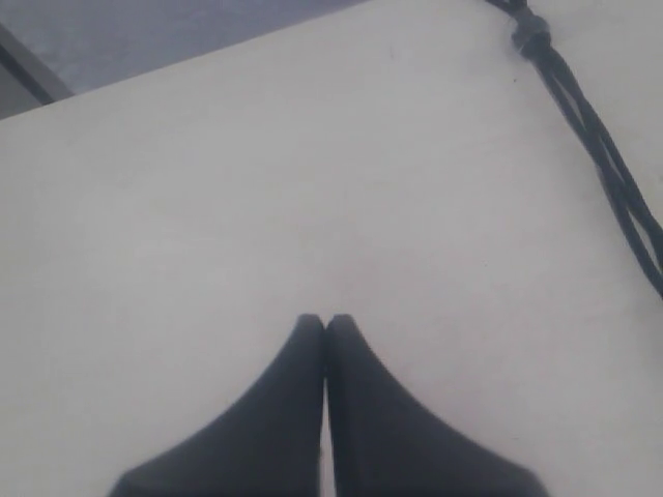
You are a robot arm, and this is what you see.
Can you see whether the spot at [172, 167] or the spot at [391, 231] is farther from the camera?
The spot at [172, 167].
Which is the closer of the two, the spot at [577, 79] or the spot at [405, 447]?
The spot at [405, 447].
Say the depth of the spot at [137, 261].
Approx. 420 millimetres.
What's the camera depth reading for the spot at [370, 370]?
Approx. 89 millimetres.
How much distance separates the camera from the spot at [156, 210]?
Approx. 442 millimetres.
